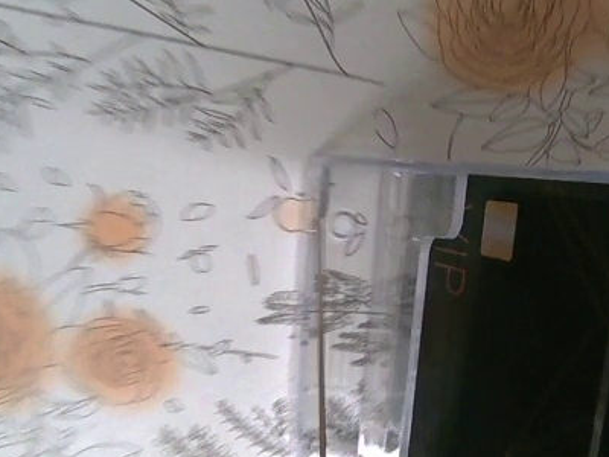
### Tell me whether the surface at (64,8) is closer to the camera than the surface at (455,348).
No.

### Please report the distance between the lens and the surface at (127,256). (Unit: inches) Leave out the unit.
6.5

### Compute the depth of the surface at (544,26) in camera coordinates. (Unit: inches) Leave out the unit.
6.1

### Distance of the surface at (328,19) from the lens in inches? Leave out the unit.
6.2

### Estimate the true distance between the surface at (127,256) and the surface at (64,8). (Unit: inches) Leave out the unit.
2.6

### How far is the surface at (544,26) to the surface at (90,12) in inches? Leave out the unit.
4.6

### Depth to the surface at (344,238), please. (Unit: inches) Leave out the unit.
6.4

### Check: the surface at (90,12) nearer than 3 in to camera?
No.

